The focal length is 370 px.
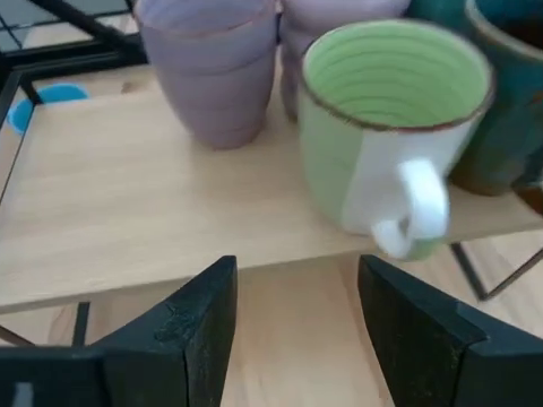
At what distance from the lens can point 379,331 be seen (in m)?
0.091

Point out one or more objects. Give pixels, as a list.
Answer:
- green mug [395, 126]

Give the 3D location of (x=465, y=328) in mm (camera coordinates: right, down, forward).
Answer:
(34, 22, 64)

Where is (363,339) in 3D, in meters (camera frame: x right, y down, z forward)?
(0.086, 0.127, 0.340)

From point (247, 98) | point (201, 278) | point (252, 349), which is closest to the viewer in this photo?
point (201, 278)

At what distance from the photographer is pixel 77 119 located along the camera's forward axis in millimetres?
319

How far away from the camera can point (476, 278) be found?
37.2cm

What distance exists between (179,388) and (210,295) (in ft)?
0.075

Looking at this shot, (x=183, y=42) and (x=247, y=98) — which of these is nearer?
(x=183, y=42)

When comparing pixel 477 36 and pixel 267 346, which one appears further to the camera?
pixel 267 346

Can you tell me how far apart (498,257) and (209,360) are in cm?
40.0

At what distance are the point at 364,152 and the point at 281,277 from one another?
24.3 centimetres

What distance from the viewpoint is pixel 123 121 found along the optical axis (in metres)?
0.317

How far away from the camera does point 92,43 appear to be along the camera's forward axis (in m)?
0.604

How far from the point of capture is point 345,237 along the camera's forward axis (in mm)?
242

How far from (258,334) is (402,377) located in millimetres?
283

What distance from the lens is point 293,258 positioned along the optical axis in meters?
0.235

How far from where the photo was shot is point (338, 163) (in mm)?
176
